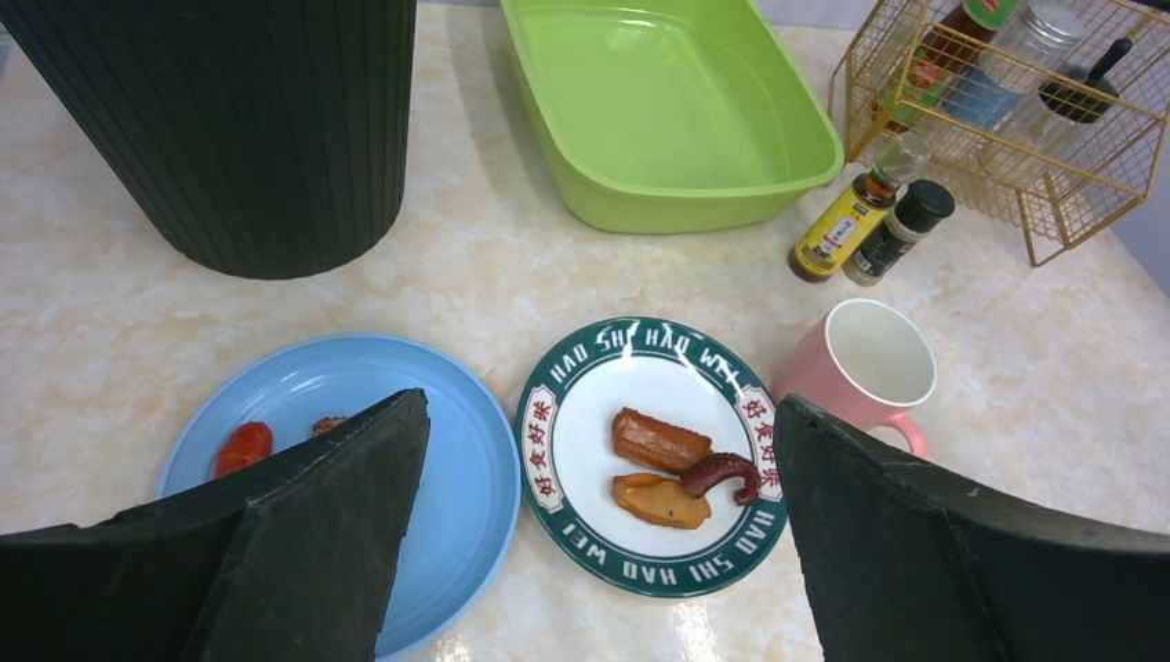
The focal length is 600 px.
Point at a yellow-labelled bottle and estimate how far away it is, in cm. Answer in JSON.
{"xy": [863, 203], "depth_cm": 47.6}
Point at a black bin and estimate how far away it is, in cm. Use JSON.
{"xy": [238, 99], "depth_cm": 29.0}
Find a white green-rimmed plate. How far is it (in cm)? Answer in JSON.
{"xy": [643, 364], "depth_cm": 45.6}
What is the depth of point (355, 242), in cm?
43.5
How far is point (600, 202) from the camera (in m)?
0.472
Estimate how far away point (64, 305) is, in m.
0.385
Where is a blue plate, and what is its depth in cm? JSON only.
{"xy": [330, 375], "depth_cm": 39.0}
